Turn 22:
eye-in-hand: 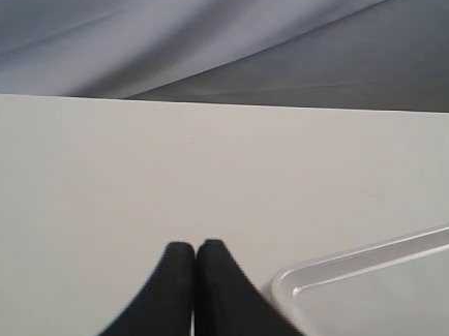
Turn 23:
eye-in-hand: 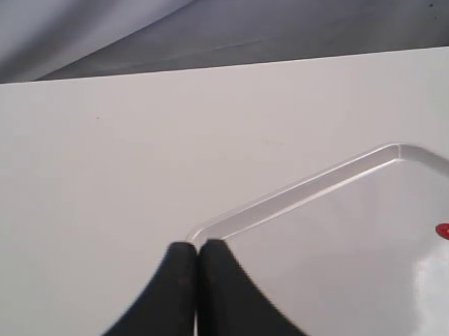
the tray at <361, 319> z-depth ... 339 mm
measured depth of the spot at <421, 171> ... 479 mm
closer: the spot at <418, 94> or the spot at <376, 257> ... the spot at <376, 257>
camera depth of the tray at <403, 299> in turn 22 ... 395 mm
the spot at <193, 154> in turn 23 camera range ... 511 mm
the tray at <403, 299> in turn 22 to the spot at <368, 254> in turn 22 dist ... 48 mm
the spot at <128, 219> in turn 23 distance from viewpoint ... 426 mm
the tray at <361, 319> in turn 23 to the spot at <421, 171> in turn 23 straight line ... 192 mm
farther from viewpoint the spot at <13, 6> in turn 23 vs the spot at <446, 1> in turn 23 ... the spot at <446, 1> in turn 23
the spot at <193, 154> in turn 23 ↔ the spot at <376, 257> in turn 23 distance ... 206 mm
